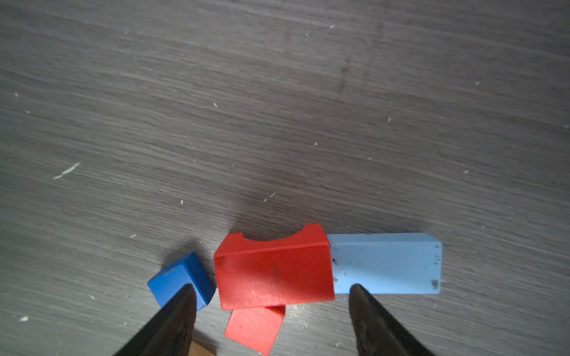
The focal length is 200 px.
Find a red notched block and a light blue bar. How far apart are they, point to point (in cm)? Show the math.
Red notched block: at (280, 272), depth: about 10.1 cm
Light blue bar: at (392, 262), depth: about 11.0 cm
Difference across the image: about 6.2 cm
Depth difference = 11.0 - 10.1 = 0.9 cm
Distance = sqrt(difference across the image^2 + depth difference^2) = sqrt(6.2^2 + 0.9^2) = 6.3 cm
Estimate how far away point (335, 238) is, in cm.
11.7
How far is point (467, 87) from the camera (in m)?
0.110
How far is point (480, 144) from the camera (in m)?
0.113
